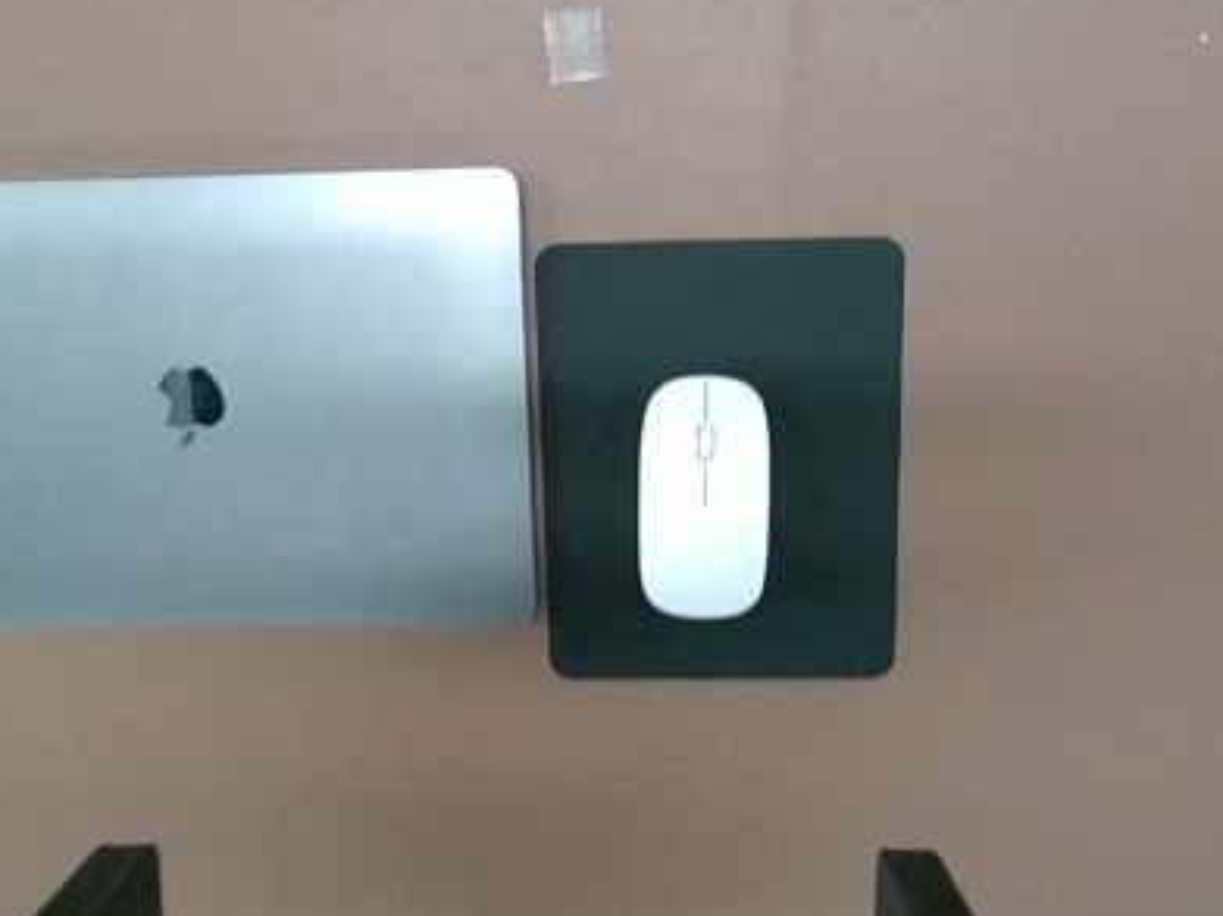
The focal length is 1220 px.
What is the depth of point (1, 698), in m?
0.60
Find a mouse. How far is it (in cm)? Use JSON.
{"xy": [702, 445], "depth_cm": 54.1}
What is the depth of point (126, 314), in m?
0.55
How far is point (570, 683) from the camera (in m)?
0.58
